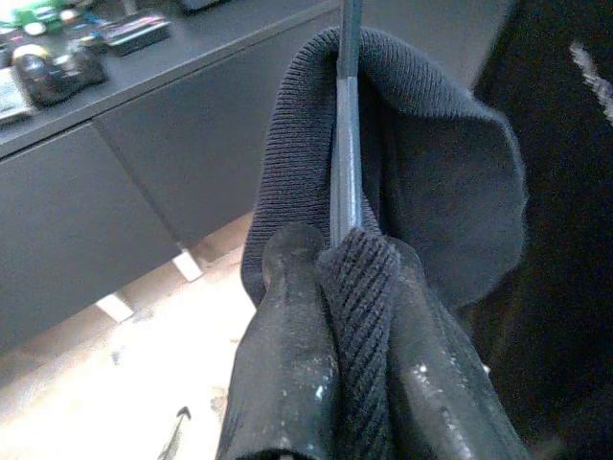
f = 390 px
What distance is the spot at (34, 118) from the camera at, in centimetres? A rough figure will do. 50 cm.
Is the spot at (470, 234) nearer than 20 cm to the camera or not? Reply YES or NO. YES.
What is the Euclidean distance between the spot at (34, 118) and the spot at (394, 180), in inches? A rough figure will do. 22 in.
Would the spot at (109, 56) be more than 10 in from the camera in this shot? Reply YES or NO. YES.
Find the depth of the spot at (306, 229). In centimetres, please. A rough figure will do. 10 cm.
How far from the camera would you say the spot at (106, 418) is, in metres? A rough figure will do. 0.81 m.
